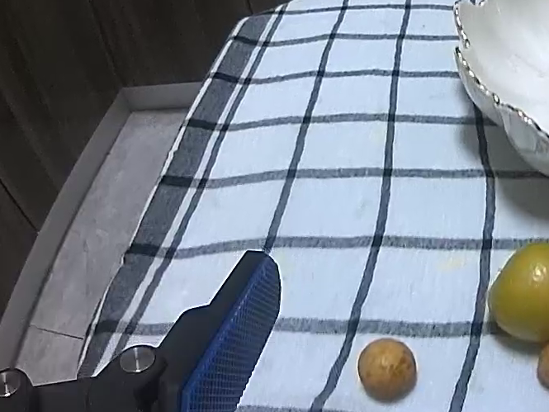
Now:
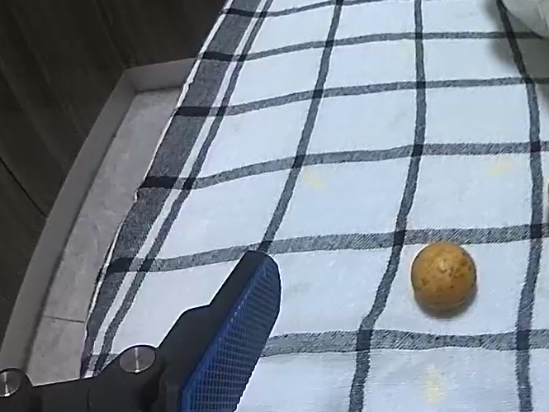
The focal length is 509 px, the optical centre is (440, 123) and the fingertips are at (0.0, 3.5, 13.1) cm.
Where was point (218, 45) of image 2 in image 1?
[203, 112]
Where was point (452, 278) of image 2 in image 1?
[391, 375]
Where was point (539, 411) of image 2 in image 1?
out of view
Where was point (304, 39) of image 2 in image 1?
[283, 112]
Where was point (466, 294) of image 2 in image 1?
[404, 387]
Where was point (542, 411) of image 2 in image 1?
out of view
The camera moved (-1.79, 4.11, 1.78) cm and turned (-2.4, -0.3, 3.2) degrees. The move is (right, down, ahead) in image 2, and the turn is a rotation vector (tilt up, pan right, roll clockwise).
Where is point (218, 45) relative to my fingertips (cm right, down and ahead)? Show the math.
Match in image 1: (203, 112)
Lens distortion: too large to triangulate
Estimated depth ≈ 32.5 cm
Right of the camera ≈ -15.4 cm
Down from the camera ≈ -5.4 cm
From the fingertips = (right, down, depth) - fingertips = (-15.4, -5.4, 32.5) - (0.0, 3.5, 13.1) = (-15.4, -8.9, 19.4) cm
Would the fingertips close on that exact spot? no
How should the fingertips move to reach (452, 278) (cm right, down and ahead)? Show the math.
Match in image 1: (391, 375)
Lens distortion: too large to triangulate
Estimated depth ≈ 18.1 cm
Right of the camera ≈ 0.4 cm
Down from the camera ≈ 5.7 cm
From the fingertips = (right, down, depth) - fingertips = (0.4, 5.7, 18.1) - (0.0, 3.5, 13.1) = (0.4, 2.2, 5.0) cm
Would the fingertips close on that exact spot? no
